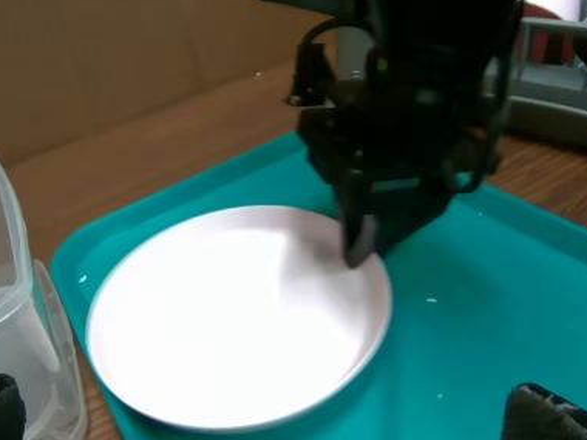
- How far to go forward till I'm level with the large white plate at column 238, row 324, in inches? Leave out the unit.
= 7.3
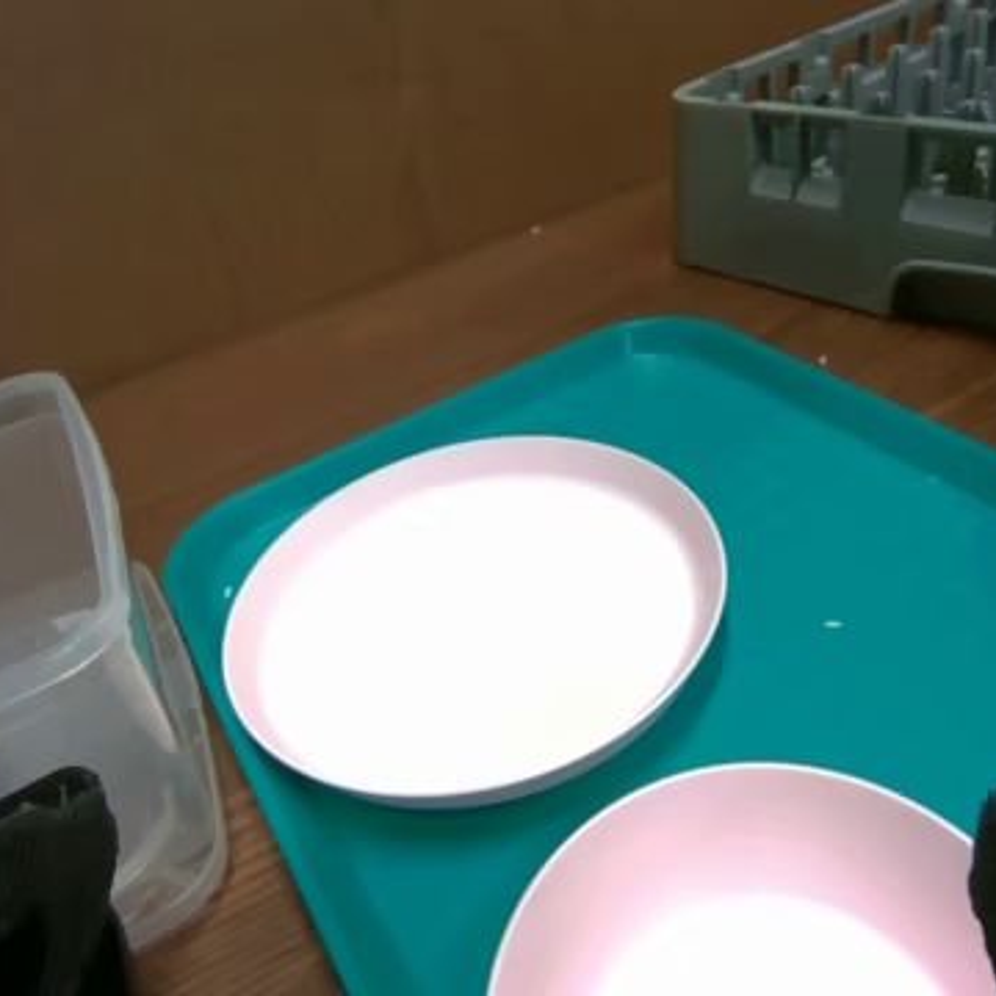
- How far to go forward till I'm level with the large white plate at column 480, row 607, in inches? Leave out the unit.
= 8.8
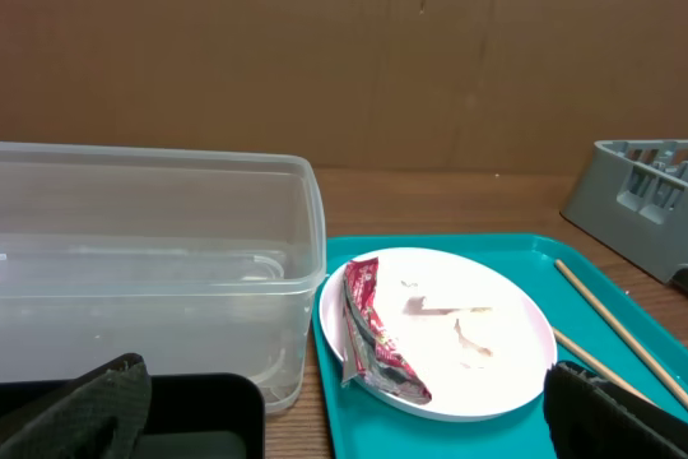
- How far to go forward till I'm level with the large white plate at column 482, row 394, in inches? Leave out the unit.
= 5.5
